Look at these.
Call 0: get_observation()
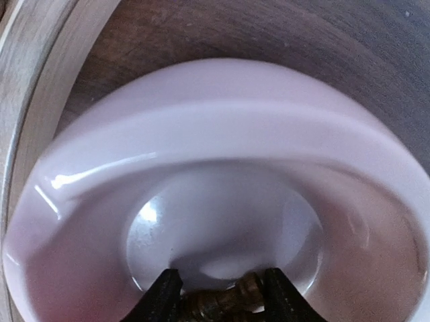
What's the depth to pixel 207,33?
about 2.8 inches

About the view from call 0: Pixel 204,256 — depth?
about 3.3 inches

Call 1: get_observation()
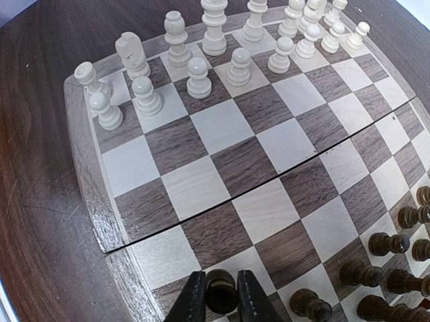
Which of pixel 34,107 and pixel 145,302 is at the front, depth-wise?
pixel 145,302

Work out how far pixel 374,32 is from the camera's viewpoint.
about 8.8 inches

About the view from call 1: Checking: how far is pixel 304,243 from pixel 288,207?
about 0.9 inches

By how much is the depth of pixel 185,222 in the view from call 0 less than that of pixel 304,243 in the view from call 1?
1.4 inches

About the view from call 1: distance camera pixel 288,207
about 4.8 inches

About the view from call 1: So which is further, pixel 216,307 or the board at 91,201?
the board at 91,201

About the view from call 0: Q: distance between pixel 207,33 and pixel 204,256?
about 3.3 inches

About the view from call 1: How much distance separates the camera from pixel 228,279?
about 3.7 inches

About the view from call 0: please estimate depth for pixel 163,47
about 2.8 inches

